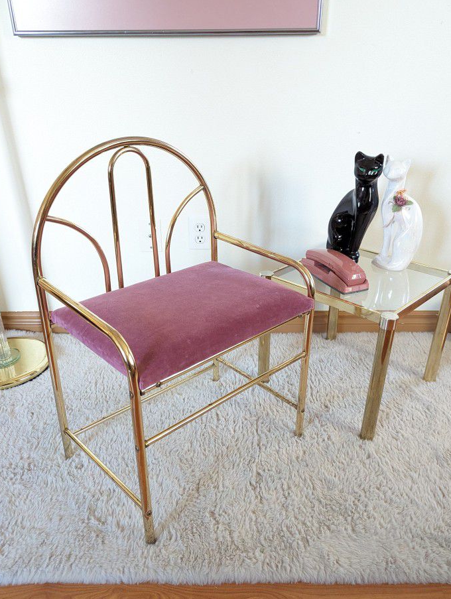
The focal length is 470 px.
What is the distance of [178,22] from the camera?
1.44m

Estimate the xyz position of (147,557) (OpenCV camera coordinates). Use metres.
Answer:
(-0.17, 0.56, 1.00)

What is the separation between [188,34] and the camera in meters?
1.46

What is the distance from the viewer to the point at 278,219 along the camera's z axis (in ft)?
5.71

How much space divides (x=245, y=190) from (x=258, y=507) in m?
1.06

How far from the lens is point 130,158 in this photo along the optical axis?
161cm

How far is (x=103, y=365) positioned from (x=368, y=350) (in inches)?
38.7

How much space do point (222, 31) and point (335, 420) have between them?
4.02 ft

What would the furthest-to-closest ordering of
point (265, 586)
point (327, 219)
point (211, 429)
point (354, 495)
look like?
point (327, 219), point (211, 429), point (354, 495), point (265, 586)

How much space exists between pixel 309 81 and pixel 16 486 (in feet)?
4.83

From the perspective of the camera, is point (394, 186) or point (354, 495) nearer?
point (354, 495)

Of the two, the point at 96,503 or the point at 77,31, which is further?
the point at 77,31

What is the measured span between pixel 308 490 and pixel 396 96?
1273 mm

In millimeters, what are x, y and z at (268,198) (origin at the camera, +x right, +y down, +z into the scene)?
(154, -362, 1708)

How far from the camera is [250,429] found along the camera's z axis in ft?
4.48

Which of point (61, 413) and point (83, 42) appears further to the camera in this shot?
point (83, 42)

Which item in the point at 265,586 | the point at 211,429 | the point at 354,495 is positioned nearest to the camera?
the point at 265,586

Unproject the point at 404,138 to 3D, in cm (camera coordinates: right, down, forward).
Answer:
(62, -55, 163)

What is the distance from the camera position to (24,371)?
5.31 ft

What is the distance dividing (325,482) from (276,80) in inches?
48.5

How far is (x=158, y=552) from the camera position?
1009 mm

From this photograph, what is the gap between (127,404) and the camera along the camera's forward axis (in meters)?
1.46

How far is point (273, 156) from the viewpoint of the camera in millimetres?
1649
